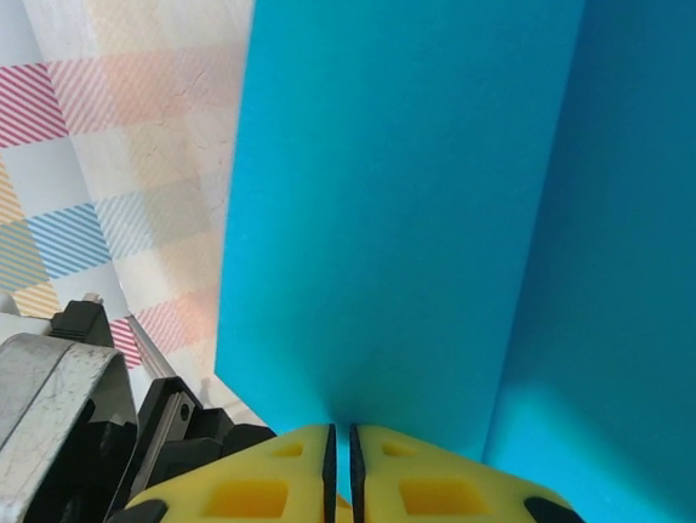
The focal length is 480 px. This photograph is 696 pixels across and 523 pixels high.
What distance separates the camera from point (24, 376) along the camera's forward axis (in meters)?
0.092

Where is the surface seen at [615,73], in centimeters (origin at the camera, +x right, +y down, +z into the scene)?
(3.4, -2.4, 6.2)

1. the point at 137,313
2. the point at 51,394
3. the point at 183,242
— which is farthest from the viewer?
the point at 137,313

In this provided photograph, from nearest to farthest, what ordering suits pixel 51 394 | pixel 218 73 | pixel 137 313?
pixel 51 394, pixel 218 73, pixel 137 313

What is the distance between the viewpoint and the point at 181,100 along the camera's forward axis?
20.2cm

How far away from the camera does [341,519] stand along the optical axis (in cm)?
13.4

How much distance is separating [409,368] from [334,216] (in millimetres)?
31

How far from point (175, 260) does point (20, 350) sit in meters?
0.221

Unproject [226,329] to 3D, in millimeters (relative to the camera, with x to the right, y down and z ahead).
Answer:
(-22, 12, 85)

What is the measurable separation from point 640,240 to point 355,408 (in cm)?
5.3

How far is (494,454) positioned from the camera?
10.2 centimetres

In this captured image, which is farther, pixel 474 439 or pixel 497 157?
pixel 474 439

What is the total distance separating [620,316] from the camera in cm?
7.1

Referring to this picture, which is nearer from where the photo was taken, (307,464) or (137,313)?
(307,464)

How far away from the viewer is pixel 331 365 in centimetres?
8.4

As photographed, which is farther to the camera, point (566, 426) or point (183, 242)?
point (183, 242)

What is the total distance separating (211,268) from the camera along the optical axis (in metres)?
0.248

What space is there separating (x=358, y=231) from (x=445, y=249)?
0.58 inches

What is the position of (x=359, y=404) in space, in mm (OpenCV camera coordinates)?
(2, 26, 86)

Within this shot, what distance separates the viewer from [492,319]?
0.280 ft

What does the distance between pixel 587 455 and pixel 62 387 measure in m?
0.099

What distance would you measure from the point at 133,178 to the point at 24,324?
0.250 m

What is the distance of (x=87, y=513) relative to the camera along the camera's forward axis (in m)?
0.107
